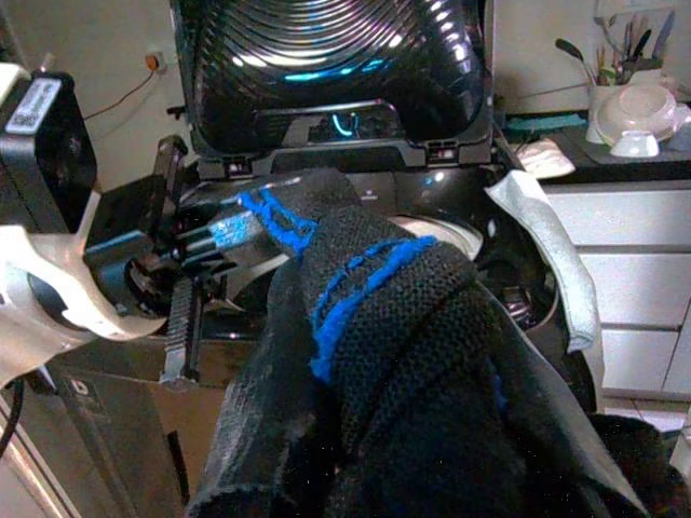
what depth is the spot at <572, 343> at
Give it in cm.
37.1 centimetres.
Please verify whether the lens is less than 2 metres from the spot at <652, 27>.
Yes.
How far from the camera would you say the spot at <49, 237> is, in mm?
134 millimetres.
